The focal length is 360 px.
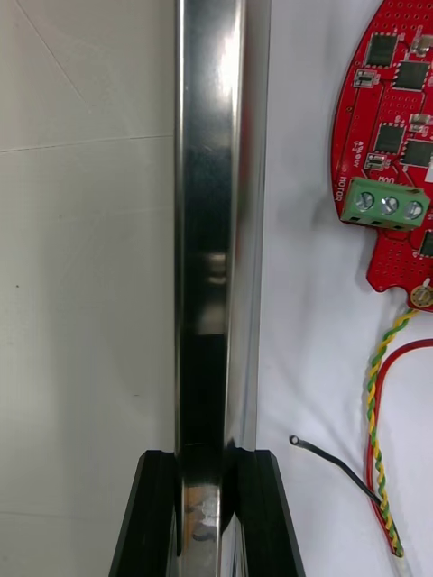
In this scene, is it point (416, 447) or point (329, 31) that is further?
point (416, 447)

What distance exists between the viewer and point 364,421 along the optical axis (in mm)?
110

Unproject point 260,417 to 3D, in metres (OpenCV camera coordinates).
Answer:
(0.016, 0.041, 0.112)

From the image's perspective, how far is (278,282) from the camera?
0.325ft

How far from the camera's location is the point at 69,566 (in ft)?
0.47

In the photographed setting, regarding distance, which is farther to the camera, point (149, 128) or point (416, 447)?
point (416, 447)

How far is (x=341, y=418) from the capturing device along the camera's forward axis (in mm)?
111

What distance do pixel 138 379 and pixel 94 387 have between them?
0.01m

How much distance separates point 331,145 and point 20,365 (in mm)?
113

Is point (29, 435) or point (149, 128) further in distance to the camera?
point (29, 435)

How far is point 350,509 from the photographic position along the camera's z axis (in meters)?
0.12

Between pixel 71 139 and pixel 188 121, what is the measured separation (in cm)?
4.5

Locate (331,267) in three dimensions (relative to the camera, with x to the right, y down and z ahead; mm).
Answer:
(33, -6, 97)

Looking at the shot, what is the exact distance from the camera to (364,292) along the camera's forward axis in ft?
0.32

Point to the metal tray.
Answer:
[213, 224]

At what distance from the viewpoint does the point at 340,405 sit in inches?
4.30

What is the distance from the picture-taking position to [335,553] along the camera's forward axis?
128mm

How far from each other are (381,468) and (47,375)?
11.3 centimetres
